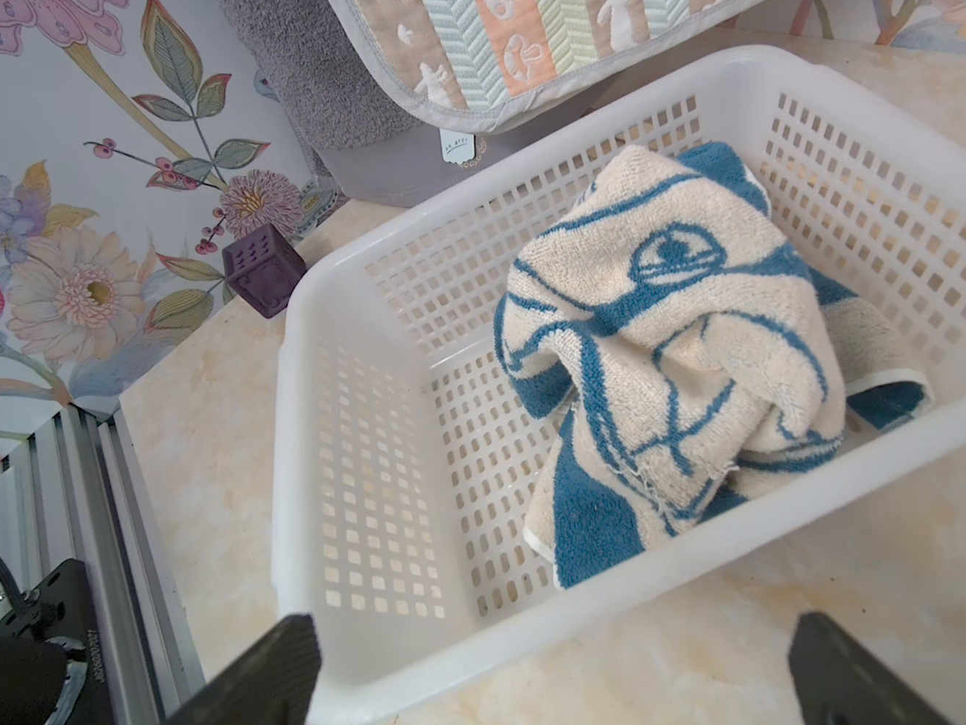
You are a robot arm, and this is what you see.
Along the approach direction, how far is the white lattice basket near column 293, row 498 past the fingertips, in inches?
4.6 inches more.
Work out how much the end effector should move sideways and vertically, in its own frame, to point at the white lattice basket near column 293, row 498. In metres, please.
Move the gripper 0.123 metres to the left and 0.065 metres down.
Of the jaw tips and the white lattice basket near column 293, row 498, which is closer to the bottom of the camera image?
The jaw tips are nearer the bottom of the camera image than the white lattice basket near column 293, row 498.
